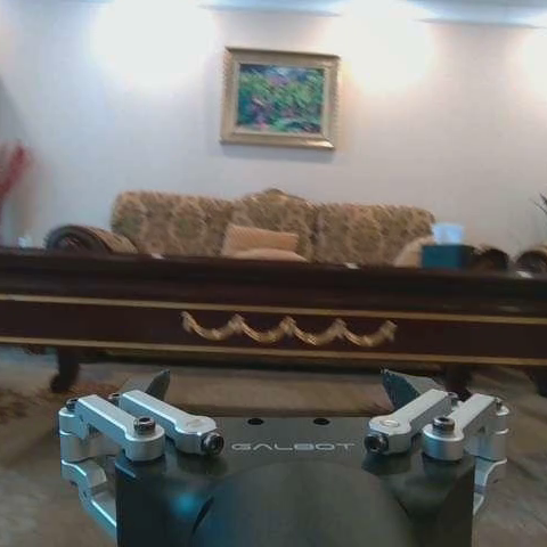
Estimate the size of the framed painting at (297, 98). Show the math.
Real size ≈ 78.2 cm
Endpoints: (225, 95), (338, 101)
Size in pixels = sqrt((338 - 225)^2 + (101 - 95)^2) = 113 px
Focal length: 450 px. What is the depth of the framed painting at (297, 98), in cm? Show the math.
Depth = focal length * real size / size in pixels = 450 * 78.2 / 113 = 311.4 cm
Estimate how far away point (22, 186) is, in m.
3.04
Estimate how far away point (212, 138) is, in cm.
308.5
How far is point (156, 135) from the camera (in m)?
3.08
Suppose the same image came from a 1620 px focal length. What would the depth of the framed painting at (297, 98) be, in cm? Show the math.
Depth = focal length * real size / size in pixels = 1620 * 78.2 / 113 = 1121.1 cm
